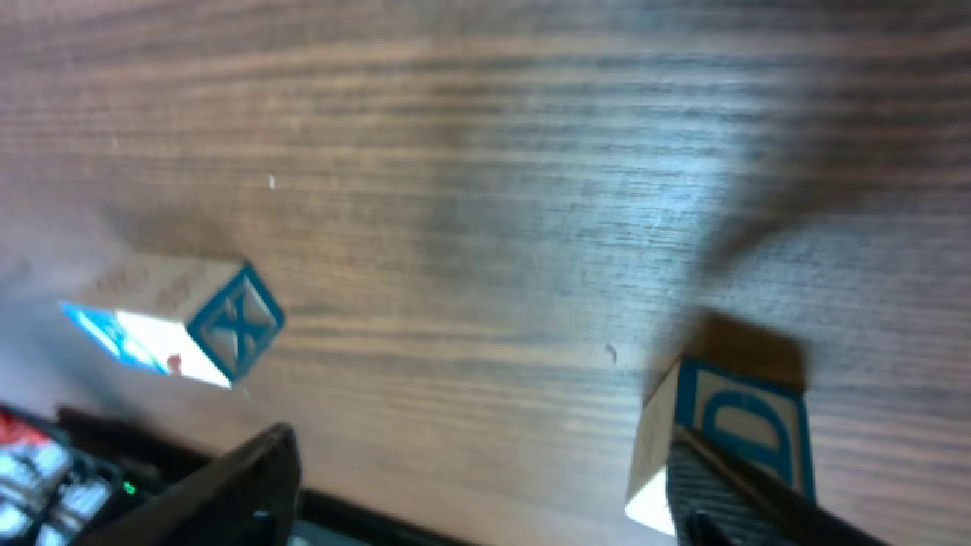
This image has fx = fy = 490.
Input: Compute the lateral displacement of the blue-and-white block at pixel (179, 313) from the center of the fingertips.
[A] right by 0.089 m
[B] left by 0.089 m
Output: [B]
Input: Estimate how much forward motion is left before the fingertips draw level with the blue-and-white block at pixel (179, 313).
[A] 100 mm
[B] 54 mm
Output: [B]
